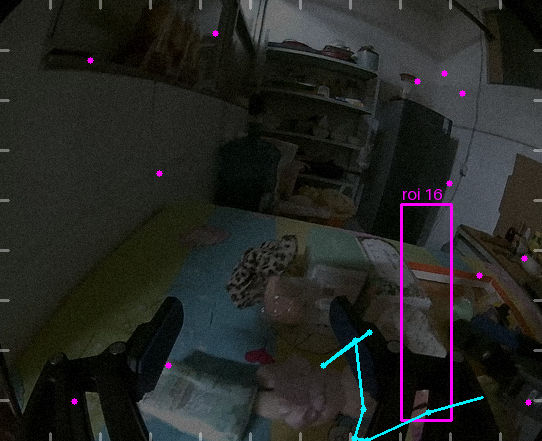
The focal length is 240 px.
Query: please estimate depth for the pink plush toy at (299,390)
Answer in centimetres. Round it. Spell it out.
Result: fourteen centimetres
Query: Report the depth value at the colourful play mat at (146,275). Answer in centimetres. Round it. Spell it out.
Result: twenty-six centimetres
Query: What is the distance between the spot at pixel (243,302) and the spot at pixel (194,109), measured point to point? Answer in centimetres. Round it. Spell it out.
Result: fifty-five centimetres
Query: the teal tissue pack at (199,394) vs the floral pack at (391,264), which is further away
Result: the floral pack
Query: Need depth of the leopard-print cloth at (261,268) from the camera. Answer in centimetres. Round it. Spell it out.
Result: twenty-one centimetres
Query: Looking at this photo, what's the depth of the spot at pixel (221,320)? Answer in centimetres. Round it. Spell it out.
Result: twenty-two centimetres
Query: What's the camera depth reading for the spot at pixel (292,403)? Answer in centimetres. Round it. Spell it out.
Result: thirteen centimetres
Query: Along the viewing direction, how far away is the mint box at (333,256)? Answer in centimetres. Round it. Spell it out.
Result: twenty-five centimetres
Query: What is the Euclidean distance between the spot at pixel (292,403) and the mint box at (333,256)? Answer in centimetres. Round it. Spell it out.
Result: sixteen centimetres
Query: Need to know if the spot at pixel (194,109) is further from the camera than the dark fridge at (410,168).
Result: no
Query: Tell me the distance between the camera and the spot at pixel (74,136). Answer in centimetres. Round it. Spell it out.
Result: nineteen centimetres
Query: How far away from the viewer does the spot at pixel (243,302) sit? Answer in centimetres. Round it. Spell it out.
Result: twenty-four centimetres
